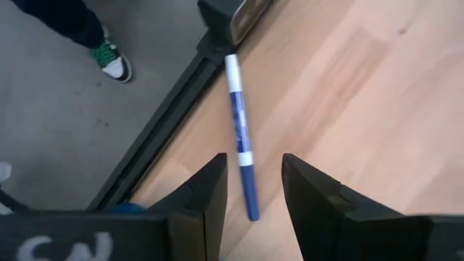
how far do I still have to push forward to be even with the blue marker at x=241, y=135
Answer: The blue marker at x=241, y=135: 8.4 cm.
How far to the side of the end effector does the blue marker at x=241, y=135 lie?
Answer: I'd say 0.4 cm left.
